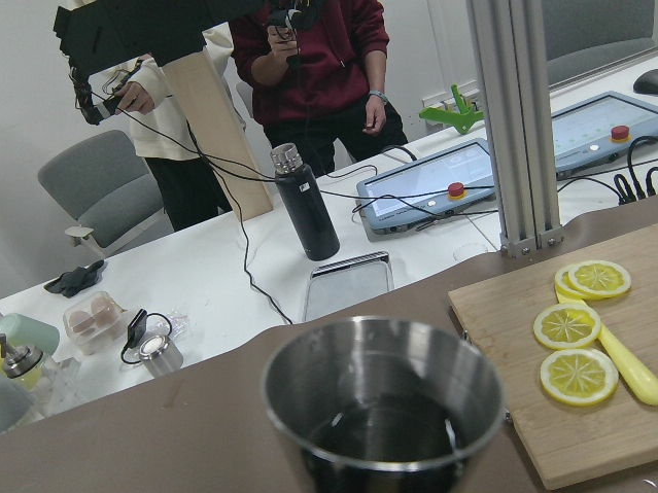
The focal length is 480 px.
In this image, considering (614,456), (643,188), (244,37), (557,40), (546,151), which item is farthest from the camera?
(557,40)

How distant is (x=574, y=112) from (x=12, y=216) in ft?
8.088

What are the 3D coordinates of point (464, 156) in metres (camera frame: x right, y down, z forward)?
(0.291, -0.192, 1.026)

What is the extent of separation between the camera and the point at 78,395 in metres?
0.727

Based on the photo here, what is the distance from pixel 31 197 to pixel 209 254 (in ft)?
5.616

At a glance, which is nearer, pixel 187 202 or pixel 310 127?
pixel 310 127

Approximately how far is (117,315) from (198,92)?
495mm

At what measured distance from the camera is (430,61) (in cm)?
235.6

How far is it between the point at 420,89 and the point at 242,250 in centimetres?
169.1

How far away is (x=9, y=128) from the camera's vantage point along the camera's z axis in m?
2.171

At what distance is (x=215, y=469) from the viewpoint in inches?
18.93

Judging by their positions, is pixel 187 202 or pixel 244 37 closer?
pixel 244 37

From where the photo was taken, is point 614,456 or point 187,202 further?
point 187,202

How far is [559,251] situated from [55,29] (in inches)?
39.44

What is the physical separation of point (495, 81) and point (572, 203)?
41.7cm

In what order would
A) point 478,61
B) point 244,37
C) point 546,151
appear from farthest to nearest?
point 244,37
point 546,151
point 478,61

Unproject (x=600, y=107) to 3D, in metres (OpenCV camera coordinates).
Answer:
(0.575, -0.294, 1.012)

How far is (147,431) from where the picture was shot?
555 mm

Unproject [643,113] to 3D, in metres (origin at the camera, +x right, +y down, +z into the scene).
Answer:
(0.614, -0.260, 0.934)

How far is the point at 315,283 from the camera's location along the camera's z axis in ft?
2.699

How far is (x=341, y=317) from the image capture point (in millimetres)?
606

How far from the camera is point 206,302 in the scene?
0.945 m

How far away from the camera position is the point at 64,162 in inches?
78.55
